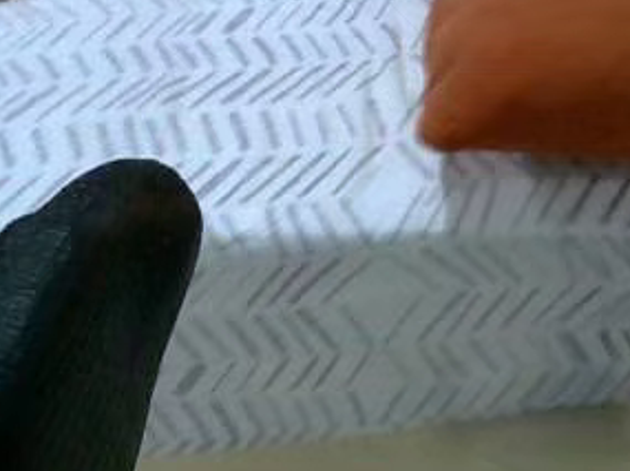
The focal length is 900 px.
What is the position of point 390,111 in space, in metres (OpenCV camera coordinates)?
(0.044, -0.071, 0.514)

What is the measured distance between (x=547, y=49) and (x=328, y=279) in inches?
7.10

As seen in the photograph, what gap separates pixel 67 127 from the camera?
1.794ft

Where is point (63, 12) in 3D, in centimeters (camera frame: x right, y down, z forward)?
(-17.6, -15.7, 63.5)

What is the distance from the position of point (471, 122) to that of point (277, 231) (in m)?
0.134

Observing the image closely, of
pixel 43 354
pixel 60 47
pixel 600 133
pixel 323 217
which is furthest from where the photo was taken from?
pixel 60 47

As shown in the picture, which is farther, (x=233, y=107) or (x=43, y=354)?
(x=233, y=107)

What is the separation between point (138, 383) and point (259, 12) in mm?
539

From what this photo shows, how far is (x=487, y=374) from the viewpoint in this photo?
54.2cm

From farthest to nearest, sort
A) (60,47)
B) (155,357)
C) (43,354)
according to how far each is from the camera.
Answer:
(60,47), (155,357), (43,354)

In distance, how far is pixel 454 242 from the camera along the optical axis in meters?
0.477

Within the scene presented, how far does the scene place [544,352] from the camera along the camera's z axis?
53.0 cm

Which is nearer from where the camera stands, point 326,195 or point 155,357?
point 155,357

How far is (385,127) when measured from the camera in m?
0.508

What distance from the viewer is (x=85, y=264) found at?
0.077 meters

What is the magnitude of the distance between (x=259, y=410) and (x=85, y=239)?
1.644ft

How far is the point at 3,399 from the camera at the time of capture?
0.213ft

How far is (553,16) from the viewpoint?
39.1 centimetres

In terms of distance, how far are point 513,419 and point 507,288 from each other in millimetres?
116

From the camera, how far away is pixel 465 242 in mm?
477

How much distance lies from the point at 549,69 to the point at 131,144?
0.255 metres

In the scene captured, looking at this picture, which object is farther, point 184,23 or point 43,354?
point 184,23

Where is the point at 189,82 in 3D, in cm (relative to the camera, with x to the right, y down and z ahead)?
(-7.7, -9.4, 55.7)
